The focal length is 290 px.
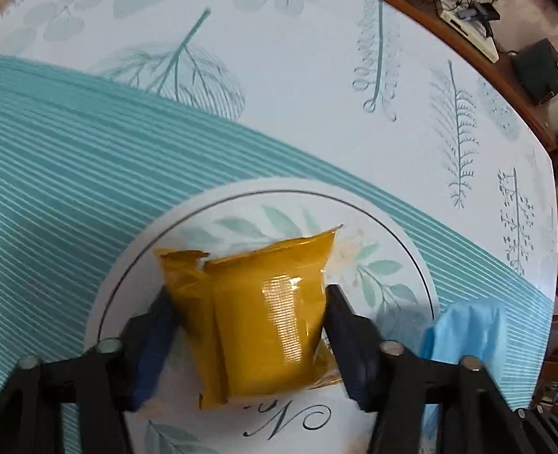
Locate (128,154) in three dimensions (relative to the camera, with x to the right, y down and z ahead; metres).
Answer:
(-0.071, -0.034, 0.120)

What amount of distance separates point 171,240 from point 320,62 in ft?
0.450

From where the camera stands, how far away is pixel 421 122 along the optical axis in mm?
173

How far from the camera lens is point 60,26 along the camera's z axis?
0.388 feet

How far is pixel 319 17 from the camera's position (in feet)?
0.553

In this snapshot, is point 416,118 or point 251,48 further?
point 416,118

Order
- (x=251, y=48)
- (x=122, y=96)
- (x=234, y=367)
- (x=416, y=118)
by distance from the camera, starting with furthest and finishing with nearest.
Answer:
(x=416, y=118) > (x=251, y=48) > (x=122, y=96) > (x=234, y=367)

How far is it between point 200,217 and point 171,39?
11.2 cm

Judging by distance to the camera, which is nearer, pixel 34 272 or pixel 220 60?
pixel 34 272

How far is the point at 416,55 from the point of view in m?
0.190

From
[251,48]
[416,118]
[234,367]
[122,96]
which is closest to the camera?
[234,367]

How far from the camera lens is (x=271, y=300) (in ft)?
0.303

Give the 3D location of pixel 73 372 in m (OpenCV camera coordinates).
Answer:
(-0.057, 0.043, 0.059)

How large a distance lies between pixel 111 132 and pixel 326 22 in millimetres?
165

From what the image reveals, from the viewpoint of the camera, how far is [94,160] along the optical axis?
0.115 meters

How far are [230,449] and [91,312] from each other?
9.4 centimetres

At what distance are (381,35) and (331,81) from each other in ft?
0.278

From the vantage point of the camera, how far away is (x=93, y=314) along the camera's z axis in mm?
105

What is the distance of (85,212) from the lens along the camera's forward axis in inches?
4.36

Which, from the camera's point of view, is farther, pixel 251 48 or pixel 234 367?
pixel 251 48

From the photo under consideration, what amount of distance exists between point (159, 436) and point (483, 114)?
1.099 ft

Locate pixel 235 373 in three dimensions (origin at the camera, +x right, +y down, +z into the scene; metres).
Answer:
(-0.013, 0.050, 0.088)

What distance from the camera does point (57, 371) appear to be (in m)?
0.058
